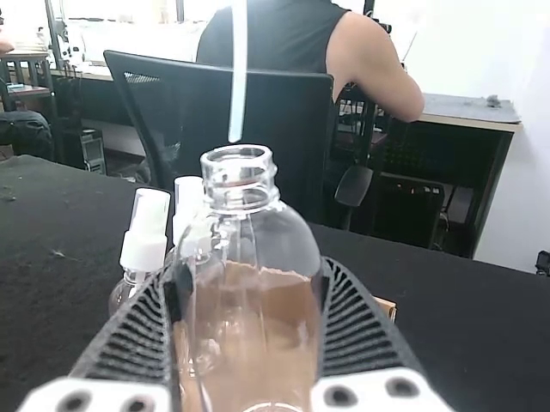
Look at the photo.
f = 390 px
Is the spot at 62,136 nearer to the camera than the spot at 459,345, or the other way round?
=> The spot at 459,345.
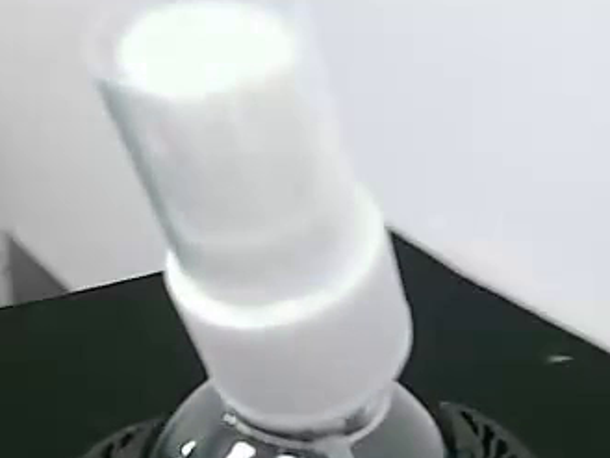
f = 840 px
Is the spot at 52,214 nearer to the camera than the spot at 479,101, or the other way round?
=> The spot at 479,101.
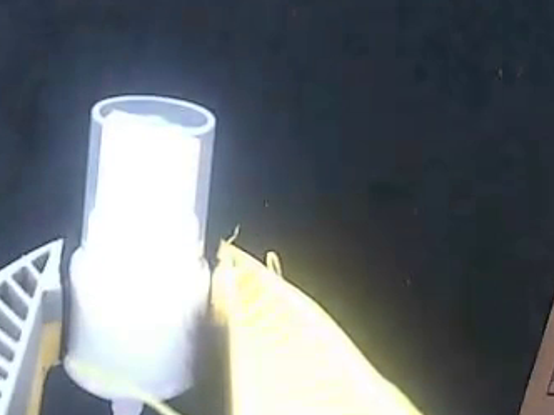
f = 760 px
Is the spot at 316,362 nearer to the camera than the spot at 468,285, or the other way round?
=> The spot at 316,362.
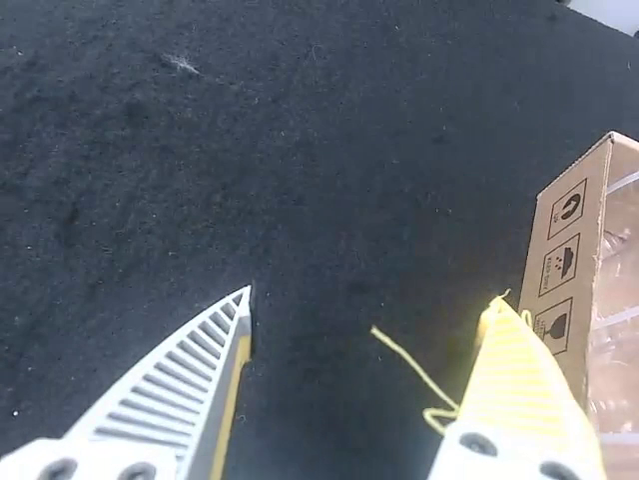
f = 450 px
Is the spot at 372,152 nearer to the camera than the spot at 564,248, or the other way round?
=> The spot at 564,248.
